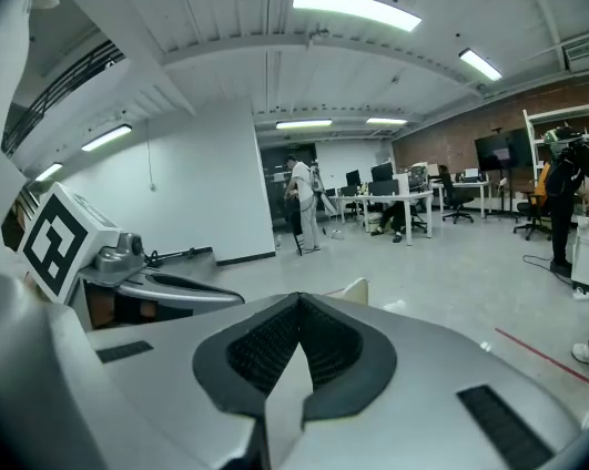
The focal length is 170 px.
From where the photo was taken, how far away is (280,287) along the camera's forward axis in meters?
1.835

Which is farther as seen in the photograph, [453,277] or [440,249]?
[440,249]

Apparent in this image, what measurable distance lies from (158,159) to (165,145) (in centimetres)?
26.2

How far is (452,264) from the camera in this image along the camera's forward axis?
1.396m

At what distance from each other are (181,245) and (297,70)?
331.2cm

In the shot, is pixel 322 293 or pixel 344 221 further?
pixel 344 221

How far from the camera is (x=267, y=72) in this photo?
1707mm

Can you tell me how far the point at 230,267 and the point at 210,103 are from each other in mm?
2798

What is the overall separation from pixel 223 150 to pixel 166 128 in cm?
116.5

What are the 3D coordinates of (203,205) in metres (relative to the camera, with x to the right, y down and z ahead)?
(-1.481, -0.450, 2.516)

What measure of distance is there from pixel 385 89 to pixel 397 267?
3.237 m

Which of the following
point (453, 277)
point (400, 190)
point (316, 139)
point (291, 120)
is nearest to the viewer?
point (453, 277)

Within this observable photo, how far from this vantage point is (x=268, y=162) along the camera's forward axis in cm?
441.4

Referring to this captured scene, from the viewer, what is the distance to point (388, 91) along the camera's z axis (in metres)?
2.297

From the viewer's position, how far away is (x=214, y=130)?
2296 millimetres

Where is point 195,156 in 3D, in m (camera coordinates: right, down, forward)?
(-1.630, -1.233, 2.337)

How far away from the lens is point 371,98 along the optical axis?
8.469 ft

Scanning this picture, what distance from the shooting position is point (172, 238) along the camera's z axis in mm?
2526

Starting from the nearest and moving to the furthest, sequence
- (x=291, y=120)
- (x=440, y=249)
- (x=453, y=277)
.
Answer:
(x=453, y=277) → (x=440, y=249) → (x=291, y=120)

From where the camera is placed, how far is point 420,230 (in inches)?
102.54

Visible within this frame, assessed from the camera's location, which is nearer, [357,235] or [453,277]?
[453,277]

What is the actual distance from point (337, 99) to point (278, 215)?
3.280 meters

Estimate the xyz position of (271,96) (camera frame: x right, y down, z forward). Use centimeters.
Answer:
(-43.7, -239.3, 234.4)
